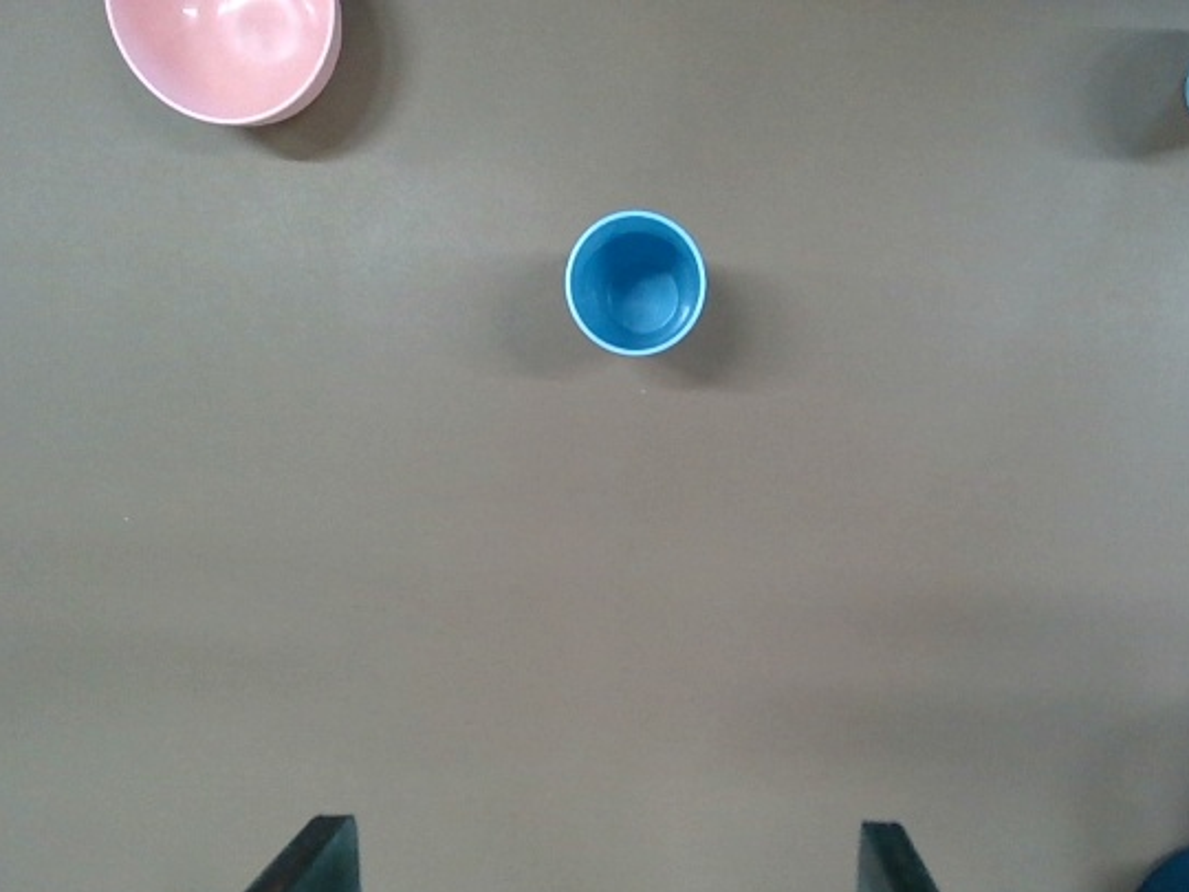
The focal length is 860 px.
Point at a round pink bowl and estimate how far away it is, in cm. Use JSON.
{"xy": [223, 60], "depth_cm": 53.6}
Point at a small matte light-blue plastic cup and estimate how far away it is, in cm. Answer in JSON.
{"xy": [635, 276], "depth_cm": 57.3}
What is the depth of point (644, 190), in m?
0.565
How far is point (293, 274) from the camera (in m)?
0.579
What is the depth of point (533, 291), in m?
0.579
